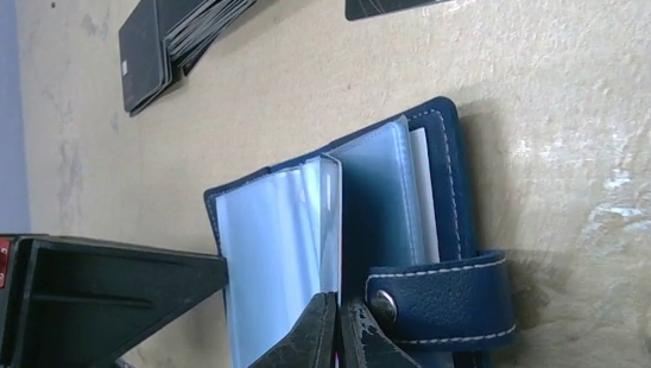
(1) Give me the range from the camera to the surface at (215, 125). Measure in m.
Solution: That's 0.263 m.
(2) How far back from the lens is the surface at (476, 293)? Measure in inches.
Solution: About 4.8 in.
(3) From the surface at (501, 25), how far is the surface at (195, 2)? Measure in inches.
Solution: Estimated: 5.3 in.
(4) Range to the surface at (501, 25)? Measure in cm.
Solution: Roughly 13.8 cm from the viewpoint.
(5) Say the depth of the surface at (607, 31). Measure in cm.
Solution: The camera is 11.7 cm from the surface at (607, 31).
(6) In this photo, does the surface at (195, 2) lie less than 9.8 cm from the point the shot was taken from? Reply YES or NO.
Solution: NO.
